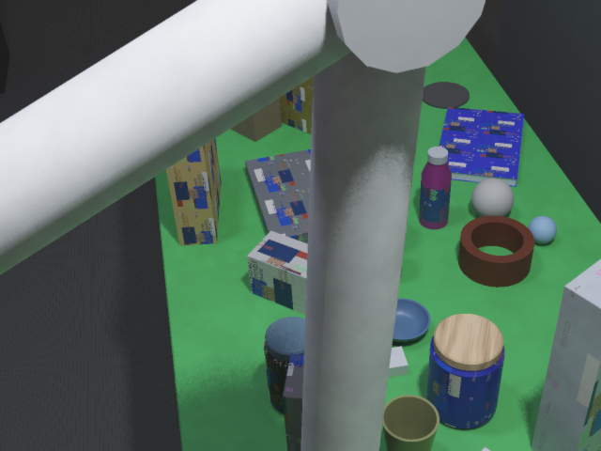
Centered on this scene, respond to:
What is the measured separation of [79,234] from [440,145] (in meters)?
1.411

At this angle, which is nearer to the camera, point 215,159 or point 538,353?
point 538,353

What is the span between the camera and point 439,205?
1.334 metres

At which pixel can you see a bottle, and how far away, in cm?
[435,190], 131.5 cm

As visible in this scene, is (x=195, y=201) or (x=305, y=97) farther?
(x=305, y=97)

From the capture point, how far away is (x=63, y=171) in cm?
46.6

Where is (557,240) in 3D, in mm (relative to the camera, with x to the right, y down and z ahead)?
(397, 22, 1332)

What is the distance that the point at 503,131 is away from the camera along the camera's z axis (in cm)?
153.8

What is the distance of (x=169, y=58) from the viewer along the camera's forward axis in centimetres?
47.1

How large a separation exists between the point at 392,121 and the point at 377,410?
0.291m

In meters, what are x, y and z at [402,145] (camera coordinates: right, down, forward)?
(0.066, -0.052, 0.559)

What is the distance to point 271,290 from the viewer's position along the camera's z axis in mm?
1242

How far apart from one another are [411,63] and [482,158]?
1007mm

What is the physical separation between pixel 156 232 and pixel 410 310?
58.20 inches

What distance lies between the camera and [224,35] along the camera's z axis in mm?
471

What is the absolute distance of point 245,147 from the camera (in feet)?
5.133

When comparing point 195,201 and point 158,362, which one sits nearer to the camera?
point 195,201

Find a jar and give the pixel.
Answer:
(465,370)

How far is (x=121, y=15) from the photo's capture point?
3.704 meters
